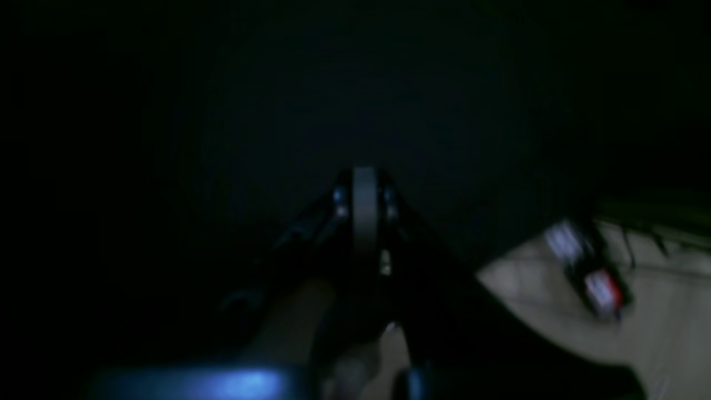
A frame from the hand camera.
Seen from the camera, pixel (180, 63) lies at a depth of 0.193m.
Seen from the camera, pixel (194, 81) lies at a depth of 0.192m.
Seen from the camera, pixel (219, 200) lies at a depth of 0.194m.
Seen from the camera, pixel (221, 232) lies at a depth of 0.195m.
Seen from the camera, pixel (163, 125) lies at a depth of 0.198m.
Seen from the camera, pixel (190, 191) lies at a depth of 0.198m.
